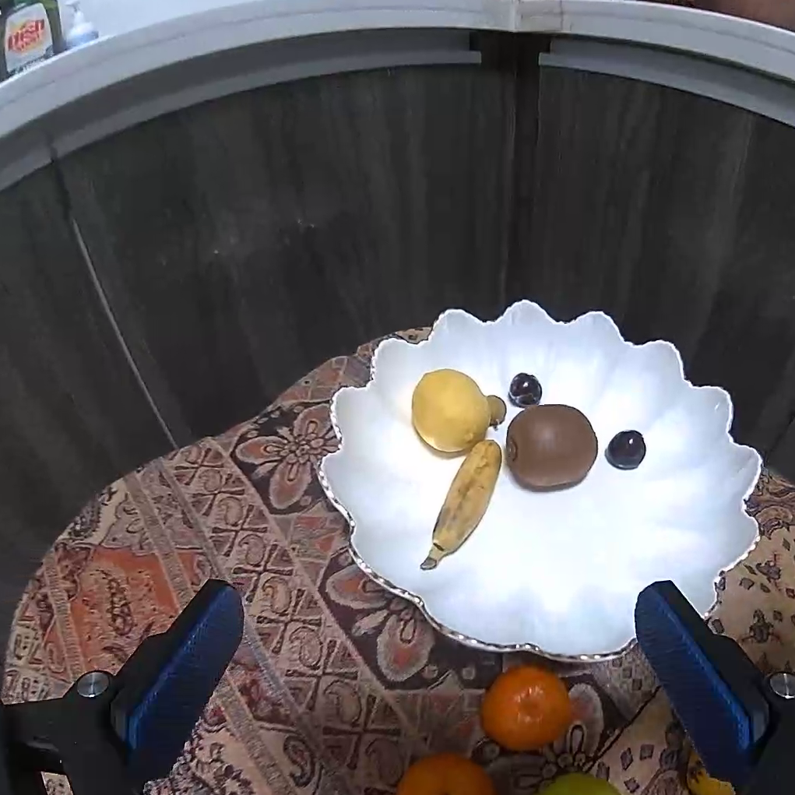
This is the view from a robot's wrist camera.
If I poke the white scalloped bowl located at (550, 574) on its right side, will it slide toward the centre of the photo?
Answer:
yes
To tow the white scalloped bowl located at (550, 574) toward the nearer side edge of the picture, do you pull it right?
Answer:
yes
